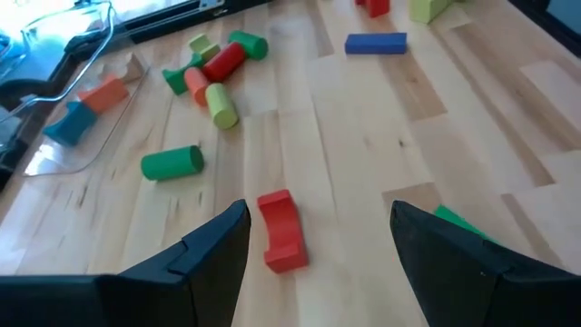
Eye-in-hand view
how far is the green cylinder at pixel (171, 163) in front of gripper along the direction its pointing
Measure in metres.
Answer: The green cylinder at pixel (171, 163) is 0.203m ahead.
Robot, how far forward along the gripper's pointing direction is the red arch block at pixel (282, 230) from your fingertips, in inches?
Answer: Close to 4.9in.
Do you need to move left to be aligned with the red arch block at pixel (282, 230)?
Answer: yes
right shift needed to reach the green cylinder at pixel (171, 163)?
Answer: no
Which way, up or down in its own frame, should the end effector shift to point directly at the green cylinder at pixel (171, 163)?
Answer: It's down.
